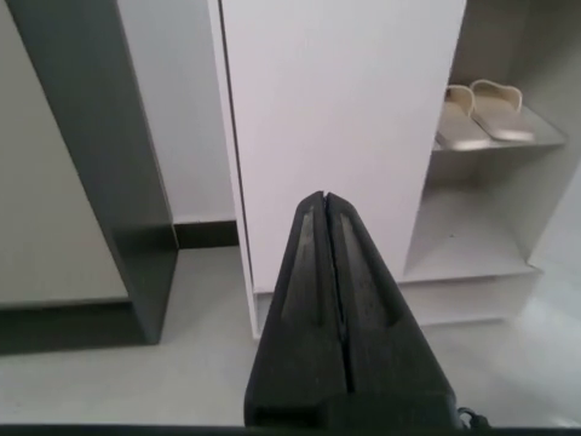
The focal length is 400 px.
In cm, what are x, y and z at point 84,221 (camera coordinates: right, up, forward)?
(-26.2, -0.4, 50.0)

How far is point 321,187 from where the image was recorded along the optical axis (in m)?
0.488

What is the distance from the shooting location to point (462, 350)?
660mm

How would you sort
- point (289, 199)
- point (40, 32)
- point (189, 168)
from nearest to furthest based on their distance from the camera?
point (40, 32) → point (289, 199) → point (189, 168)

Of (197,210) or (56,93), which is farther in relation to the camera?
(197,210)

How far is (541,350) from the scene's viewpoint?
0.659 m

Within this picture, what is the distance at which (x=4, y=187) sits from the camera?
46.1 cm

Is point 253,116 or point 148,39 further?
point 148,39

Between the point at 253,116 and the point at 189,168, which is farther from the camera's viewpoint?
the point at 189,168

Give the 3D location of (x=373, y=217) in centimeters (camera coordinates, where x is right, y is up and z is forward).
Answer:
(11.0, 0.1, 52.3)

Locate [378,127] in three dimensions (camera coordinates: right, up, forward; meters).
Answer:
(0.099, 0.101, 0.442)

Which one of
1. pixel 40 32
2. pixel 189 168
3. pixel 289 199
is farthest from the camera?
pixel 189 168

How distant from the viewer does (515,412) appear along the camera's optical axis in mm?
587

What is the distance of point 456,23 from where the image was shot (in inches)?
14.91

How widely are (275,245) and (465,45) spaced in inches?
18.02

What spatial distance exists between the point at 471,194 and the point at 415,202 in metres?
0.309

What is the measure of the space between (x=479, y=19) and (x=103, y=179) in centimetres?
61.3

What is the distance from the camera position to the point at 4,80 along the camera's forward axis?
38.8cm

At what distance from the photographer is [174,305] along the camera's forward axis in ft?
2.459

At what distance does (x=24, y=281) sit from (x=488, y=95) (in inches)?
28.93

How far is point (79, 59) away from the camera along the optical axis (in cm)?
46.0

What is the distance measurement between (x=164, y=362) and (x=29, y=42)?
49.4 cm

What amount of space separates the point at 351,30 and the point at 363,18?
1.5cm
